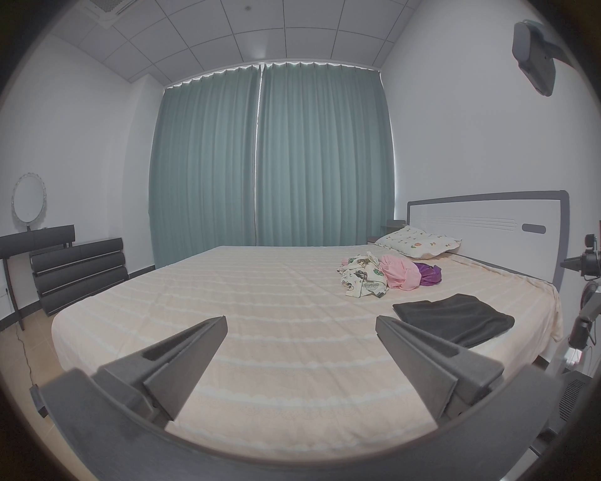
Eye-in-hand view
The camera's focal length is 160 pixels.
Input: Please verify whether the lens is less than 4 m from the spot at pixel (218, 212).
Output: yes
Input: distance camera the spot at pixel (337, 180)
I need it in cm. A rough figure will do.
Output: ~181 cm
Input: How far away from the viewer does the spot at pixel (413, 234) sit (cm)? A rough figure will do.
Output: ~124 cm
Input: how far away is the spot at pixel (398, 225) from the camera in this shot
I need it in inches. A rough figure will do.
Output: ~65 in
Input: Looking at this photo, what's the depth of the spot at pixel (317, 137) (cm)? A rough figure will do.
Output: ~173 cm
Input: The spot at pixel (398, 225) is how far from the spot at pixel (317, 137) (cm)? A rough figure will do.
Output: ~138 cm
